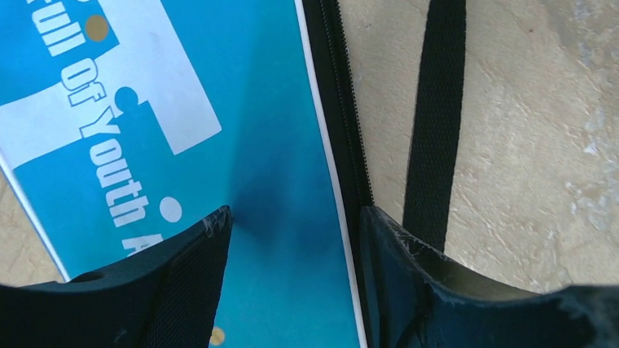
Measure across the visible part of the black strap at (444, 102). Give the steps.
True size ≈ 1.9 cm
Opposite edges: (416, 99), (461, 105)
Size in pixels = √((461 − 416)² + (105 − 99)²) = 45 px
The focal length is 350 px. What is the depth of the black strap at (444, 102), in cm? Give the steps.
Depth = focal length × true size ÷ size in pixels = 350 × 1.9 ÷ 45 = 14.8 cm
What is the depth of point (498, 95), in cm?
14.6
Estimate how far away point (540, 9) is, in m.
0.140
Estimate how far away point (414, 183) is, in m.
0.154
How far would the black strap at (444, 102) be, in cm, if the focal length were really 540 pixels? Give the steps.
Depth = focal length × true size ÷ size in pixels = 540 × 1.9 ÷ 45 = 22.8 cm
